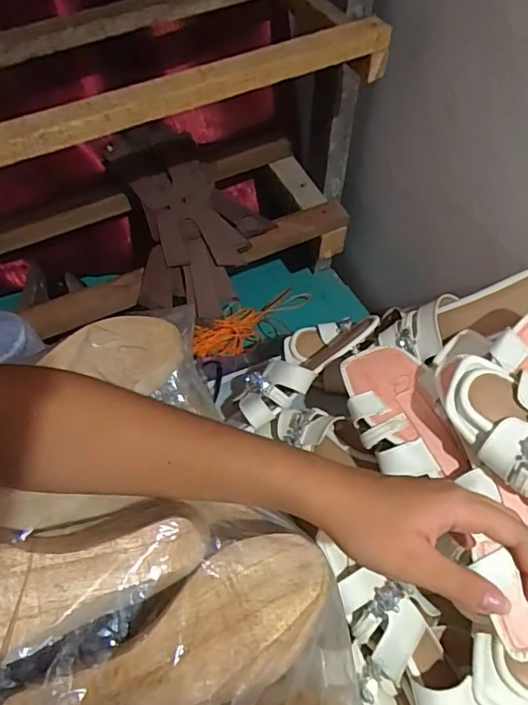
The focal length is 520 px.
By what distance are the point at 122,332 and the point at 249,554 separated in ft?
0.675

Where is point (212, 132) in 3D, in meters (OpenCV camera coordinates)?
(-0.084, -0.360, 0.843)

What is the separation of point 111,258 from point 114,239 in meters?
0.045

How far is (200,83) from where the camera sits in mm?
474

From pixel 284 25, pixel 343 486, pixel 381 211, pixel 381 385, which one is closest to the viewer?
pixel 343 486

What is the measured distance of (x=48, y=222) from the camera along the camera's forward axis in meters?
0.729

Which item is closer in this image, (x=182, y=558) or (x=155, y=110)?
(x=182, y=558)

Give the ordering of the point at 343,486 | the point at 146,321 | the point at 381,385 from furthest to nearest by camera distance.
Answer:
the point at 381,385
the point at 146,321
the point at 343,486

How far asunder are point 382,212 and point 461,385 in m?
0.453

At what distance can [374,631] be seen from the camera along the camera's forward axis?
0.423 metres

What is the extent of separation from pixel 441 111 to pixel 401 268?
0.268 metres

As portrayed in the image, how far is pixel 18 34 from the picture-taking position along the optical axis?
1.816 ft

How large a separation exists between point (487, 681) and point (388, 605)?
3.93 inches

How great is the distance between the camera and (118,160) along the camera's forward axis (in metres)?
0.743

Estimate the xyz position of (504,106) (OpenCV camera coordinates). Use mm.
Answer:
(289, -296, 620)

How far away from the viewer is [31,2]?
775mm

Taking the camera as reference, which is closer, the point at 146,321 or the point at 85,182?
the point at 146,321

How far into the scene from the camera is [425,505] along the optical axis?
274 mm

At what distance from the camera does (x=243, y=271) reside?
3.083 ft

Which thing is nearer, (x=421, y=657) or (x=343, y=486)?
(x=343, y=486)

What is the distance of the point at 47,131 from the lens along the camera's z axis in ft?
1.437

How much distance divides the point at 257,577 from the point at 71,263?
71.1 cm

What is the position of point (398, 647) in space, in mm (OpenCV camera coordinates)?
(109, 240, 420)
